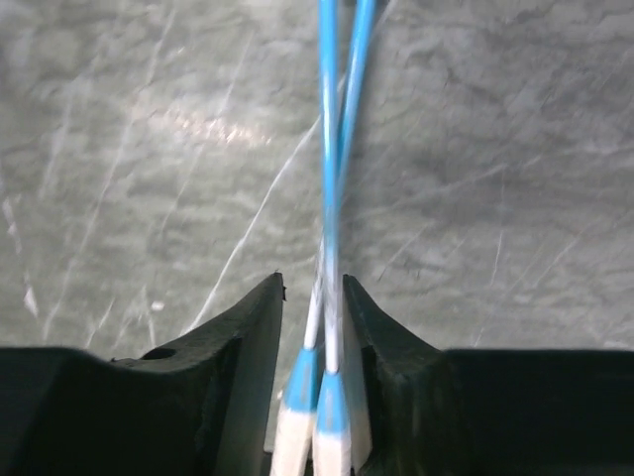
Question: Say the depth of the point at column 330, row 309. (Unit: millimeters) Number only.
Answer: 206

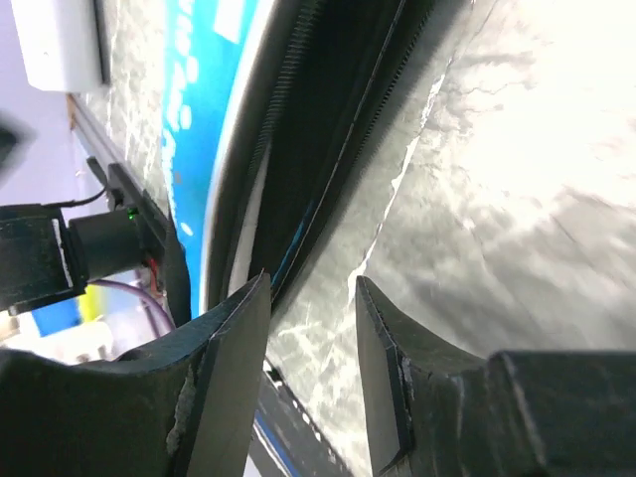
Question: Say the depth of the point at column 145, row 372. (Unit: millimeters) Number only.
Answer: 56

